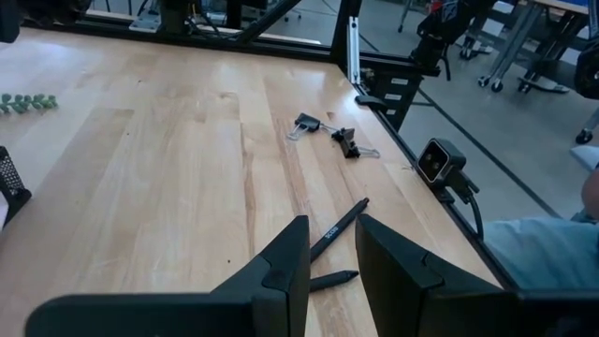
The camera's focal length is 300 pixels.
### Do your fingertips sit left of the black pen at [342, 225]? Answer yes or no.
Yes

### As the picture shows it, must the tiny black clip at [342, 135] be moved right or left so that it lines up with the unmoving gripper?
Left

### Tell me whether the black pen at [342, 225] needs to go down or up in the image to reach the tiny black clip at [342, 135].
Up

